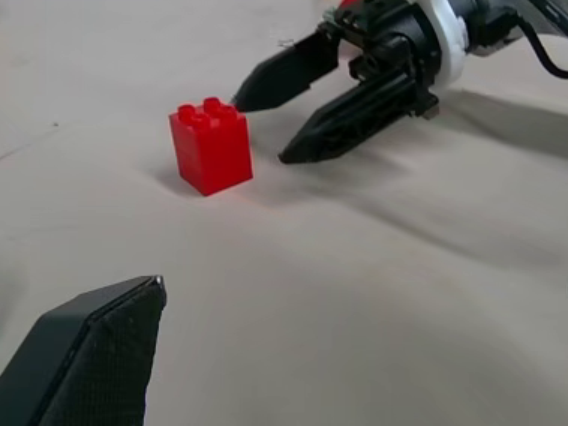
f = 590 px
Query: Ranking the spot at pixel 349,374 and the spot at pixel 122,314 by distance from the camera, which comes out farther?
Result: spot at pixel 349,374
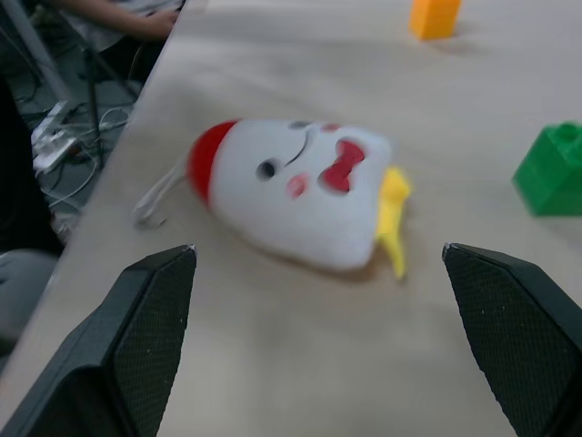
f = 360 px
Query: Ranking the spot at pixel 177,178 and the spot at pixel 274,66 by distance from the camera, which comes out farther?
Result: spot at pixel 274,66
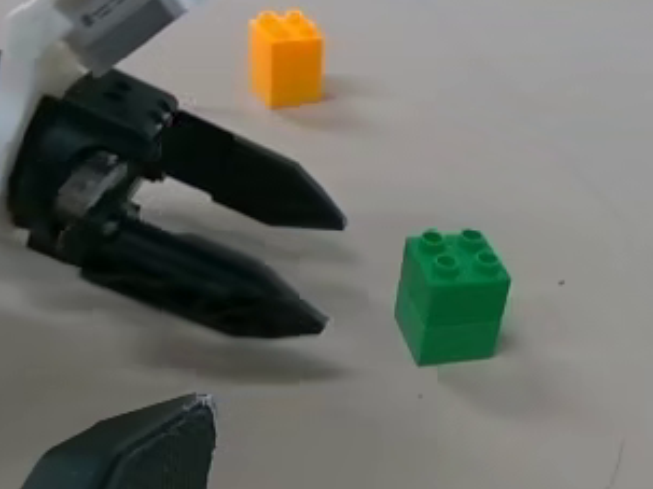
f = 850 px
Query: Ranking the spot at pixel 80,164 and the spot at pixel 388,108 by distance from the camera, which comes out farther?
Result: spot at pixel 388,108
